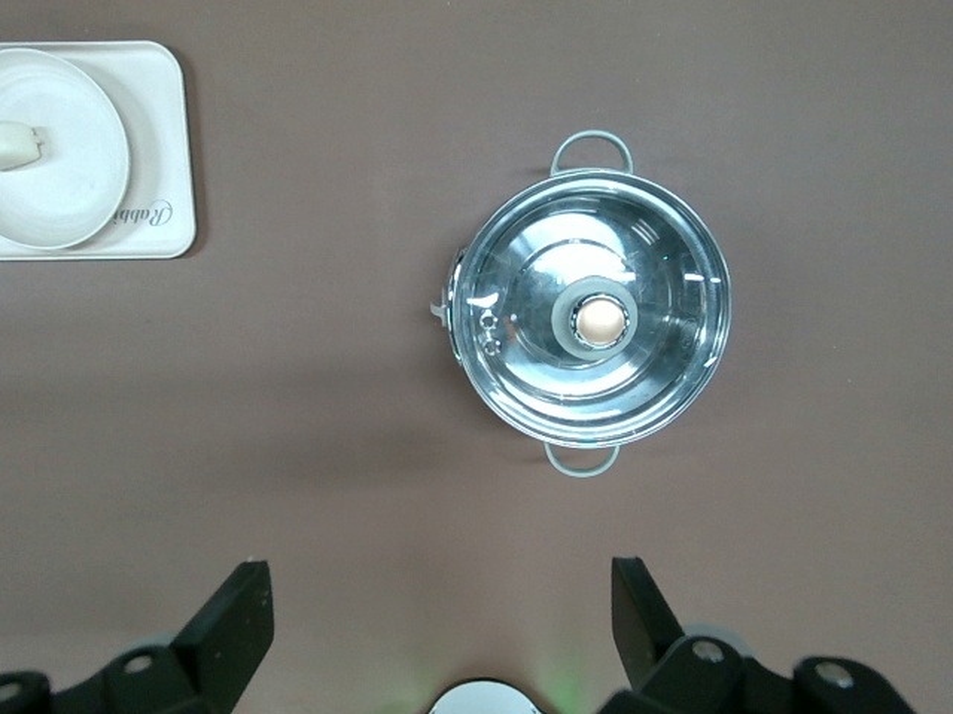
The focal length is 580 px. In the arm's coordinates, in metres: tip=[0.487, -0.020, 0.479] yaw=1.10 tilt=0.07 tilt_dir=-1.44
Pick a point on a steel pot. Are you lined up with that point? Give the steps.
Steel pot: at (584, 311)
Going straight down, the gripper lands at: (485, 364)
Error right in the image ≈ 0.080 m
Error up in the image ≈ 0.051 m
Image right, in the arm's axes = (cos(yaw), sin(yaw)) = (cos(1.10), sin(1.10)) = (0.454, 0.891)
Image up, in the arm's axes = (-sin(yaw), cos(yaw)) = (-0.891, 0.454)
Move = error right × image right + error up × image up = 0.080 × (0.454, 0.891) + 0.051 × (-0.891, 0.454) = (-0.009, 0.094) m
Goal = tip + move = (0.487, -0.020) + (-0.009, 0.094) = (0.478, 0.074) m
Distance to move = √((-0.009)² + 0.094²) = 0.094 m
Lined up (within 0.02 m)? 0.094 ≥ 0.02, so no
